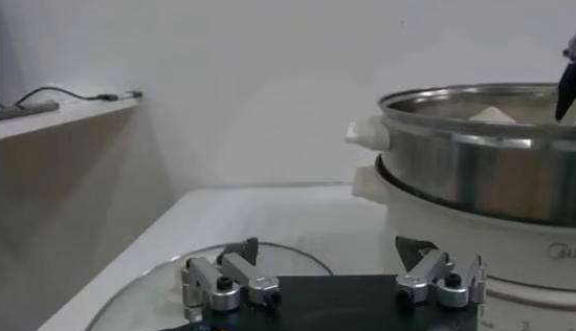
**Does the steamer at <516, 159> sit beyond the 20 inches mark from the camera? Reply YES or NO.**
NO.

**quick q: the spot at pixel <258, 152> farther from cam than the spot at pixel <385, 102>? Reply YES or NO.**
YES.

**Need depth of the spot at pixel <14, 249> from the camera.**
Approx. 35.8 inches.

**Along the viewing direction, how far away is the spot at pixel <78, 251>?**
Approx. 35.0 inches.

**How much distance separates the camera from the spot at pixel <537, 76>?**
Approx. 24.7 inches.

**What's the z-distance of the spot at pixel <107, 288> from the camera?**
Approx. 18.1 inches.

